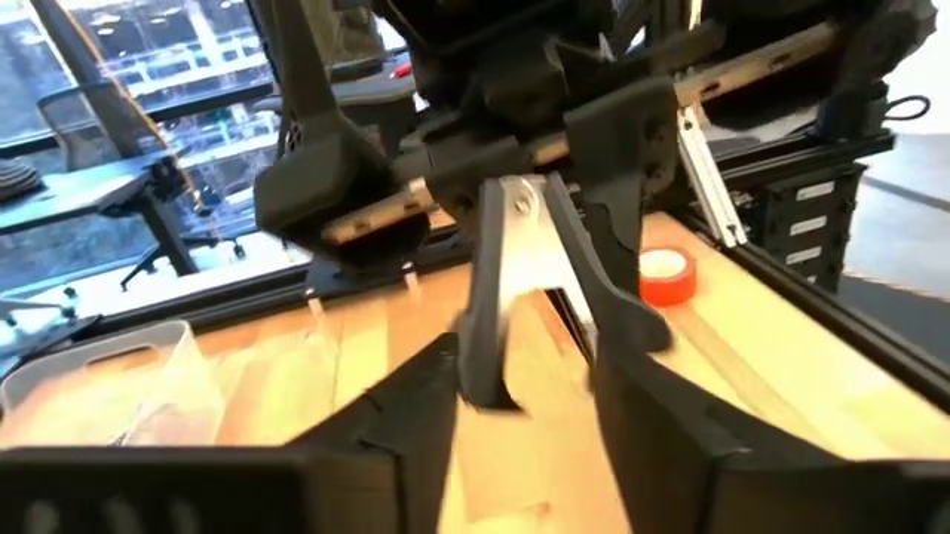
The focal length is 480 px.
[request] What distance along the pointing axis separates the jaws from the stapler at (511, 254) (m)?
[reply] 0.030 m
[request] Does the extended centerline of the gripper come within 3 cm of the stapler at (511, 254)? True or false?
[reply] true
